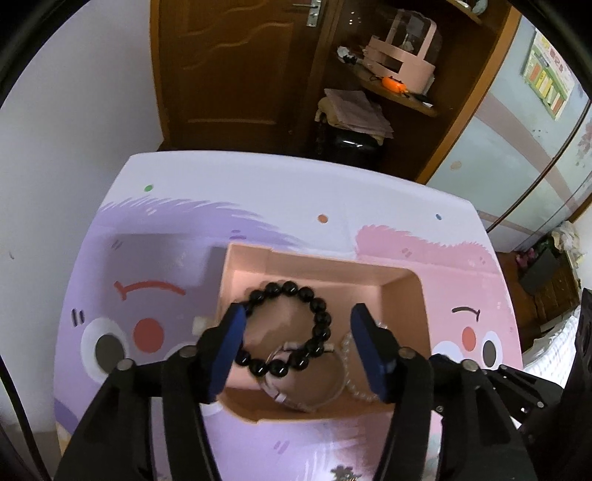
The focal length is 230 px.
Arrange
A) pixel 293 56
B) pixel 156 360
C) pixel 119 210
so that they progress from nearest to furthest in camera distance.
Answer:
pixel 156 360
pixel 119 210
pixel 293 56

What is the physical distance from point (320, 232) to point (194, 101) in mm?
1256

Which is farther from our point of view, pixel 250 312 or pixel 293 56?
pixel 293 56

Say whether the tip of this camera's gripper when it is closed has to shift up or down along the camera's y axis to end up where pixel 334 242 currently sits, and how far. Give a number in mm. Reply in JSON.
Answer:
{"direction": "up", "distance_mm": 45}

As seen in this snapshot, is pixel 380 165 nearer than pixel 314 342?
No

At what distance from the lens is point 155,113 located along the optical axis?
3.124ft

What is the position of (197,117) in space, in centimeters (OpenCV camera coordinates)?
(-57.3, -79.0, 109.4)

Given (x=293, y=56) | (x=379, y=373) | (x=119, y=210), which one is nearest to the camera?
(x=379, y=373)

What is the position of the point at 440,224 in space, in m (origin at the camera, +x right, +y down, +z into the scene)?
(0.235, -0.044, 0.313)

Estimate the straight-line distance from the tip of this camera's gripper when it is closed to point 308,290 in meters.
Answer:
0.072

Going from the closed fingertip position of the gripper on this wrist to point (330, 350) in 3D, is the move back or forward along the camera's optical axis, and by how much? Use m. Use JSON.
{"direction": "forward", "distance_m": 0.038}

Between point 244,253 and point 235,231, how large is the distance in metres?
0.062

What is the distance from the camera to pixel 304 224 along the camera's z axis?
260 millimetres

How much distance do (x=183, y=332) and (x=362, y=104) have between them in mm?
1136

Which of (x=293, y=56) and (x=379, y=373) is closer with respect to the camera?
(x=379, y=373)

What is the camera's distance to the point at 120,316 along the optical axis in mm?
167

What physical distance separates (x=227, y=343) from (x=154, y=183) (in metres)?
0.262

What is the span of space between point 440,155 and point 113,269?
89.7 centimetres

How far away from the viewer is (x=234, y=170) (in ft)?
0.932

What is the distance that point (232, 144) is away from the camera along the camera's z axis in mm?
1292

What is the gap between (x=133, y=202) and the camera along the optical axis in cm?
23.2

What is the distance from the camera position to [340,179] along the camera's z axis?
31.1 cm

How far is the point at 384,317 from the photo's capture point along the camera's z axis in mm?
215

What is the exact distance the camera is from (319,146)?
108.1 centimetres

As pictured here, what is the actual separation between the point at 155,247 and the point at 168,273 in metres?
0.036

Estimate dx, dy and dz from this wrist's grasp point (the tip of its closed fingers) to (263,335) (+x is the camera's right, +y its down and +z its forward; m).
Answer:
(-0.027, 0.038, 0.056)

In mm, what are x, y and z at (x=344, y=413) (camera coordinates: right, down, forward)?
(37, 119, 133)
